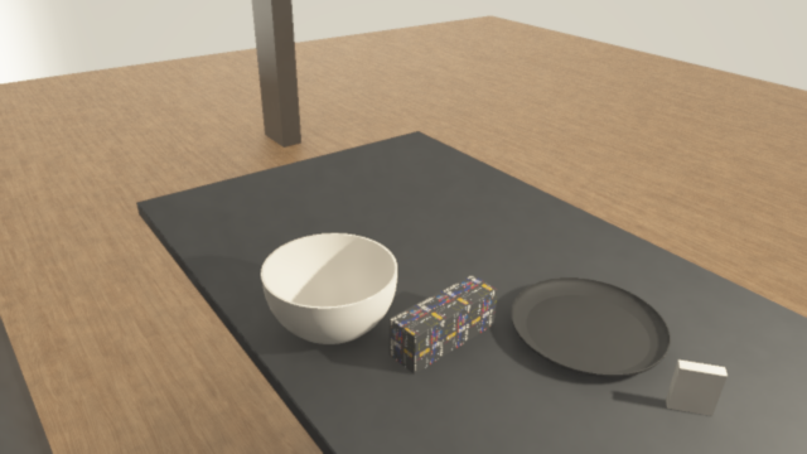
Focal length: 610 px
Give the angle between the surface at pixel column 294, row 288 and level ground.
56 degrees.
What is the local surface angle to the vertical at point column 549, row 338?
90 degrees.
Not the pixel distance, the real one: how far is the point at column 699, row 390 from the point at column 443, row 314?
32.7cm.
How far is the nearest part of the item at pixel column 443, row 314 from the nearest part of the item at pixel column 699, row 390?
24.9cm.
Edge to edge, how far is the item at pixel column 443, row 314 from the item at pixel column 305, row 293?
1.6cm.
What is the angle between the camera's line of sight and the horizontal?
29 degrees.
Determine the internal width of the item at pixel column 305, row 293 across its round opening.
18.2cm.
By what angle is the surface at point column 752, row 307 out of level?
0 degrees.
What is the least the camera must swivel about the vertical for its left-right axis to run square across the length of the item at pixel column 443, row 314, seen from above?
47 degrees.
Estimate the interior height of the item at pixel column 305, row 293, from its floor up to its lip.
9.8cm.
